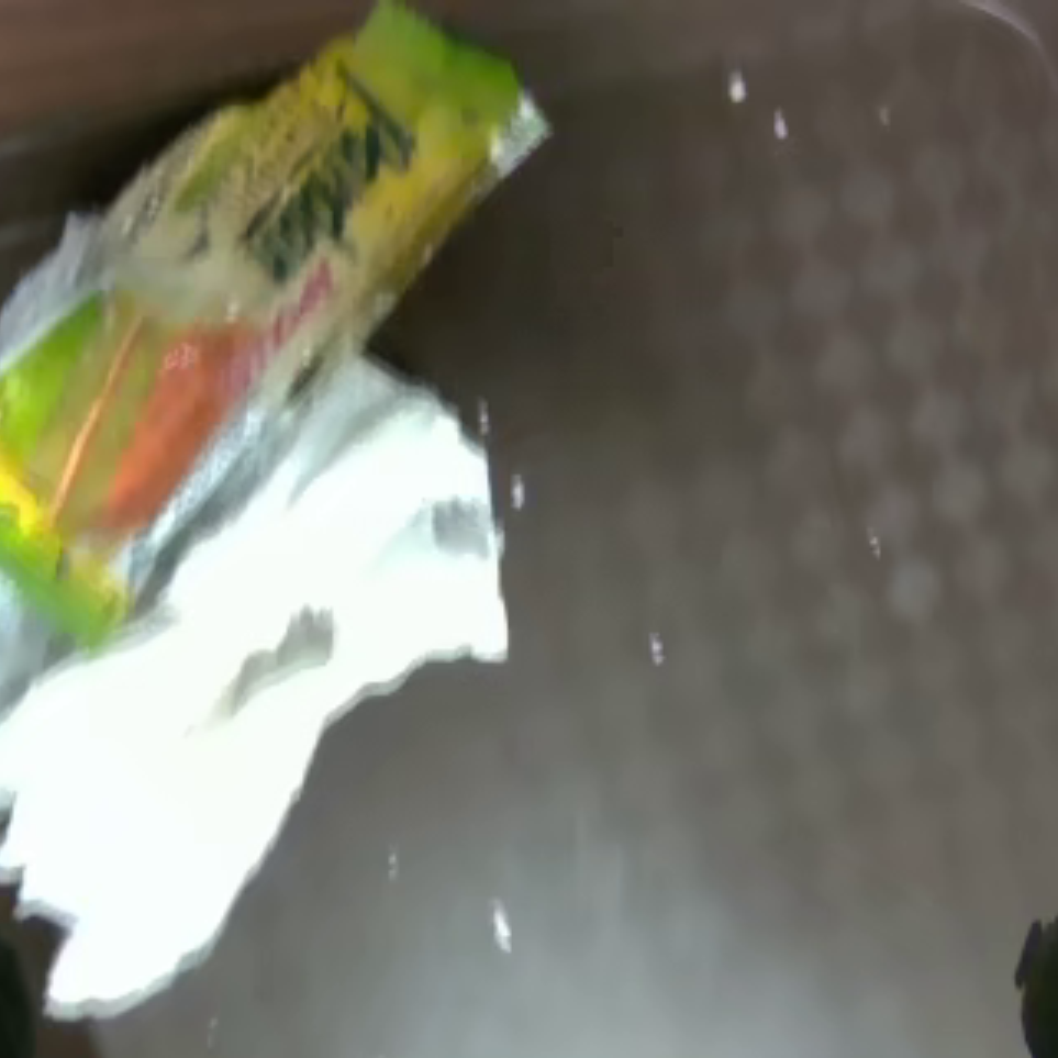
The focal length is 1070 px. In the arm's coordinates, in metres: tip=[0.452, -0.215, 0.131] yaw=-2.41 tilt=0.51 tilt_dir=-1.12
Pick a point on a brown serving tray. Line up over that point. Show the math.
Brown serving tray: pixel (917, 697)
Going straight down, the gripper lands at: (418, 775)
Gap right in the image ≈ 0.113 m
Gap up in the image ≈ 0.017 m
Image right, in the arm's axes = (cos(yaw), sin(yaw)) = (cos(-2.41), sin(-2.41)) = (-0.744, -0.668)
Image up, in the arm's axes = (-sin(yaw), cos(yaw)) = (0.668, -0.744)
Move = gap right × image right + gap up × image up = 0.113 × (-0.744, -0.668) + 0.017 × (0.668, -0.744) = (-0.073, -0.088) m
Target = tip + move = (0.452, -0.215) + (-0.073, -0.088) = (0.379, -0.303) m
Length of the move = √((-0.073)² + (-0.088)²) = 0.114 m
Lined up before the move (within 0.02 m)? 0.114 ≥ 0.02, so no
